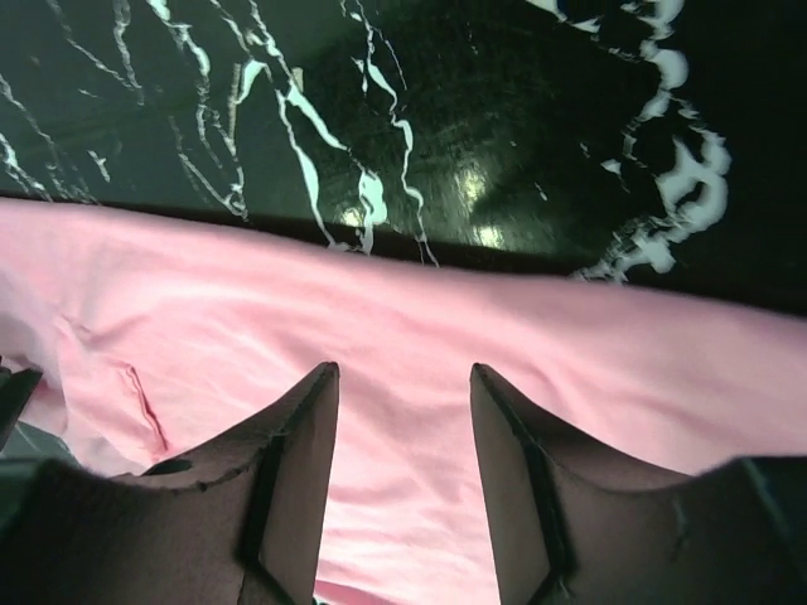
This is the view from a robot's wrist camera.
Query: The cloth @ x=440, y=328 left of the gripper? Reply YES or NO.
Result: NO
Query: Estimate how much forward motion is left before the fingertips draw level with the cloth @ x=440, y=328. Answer in centimetres.
Result: 4 centimeters
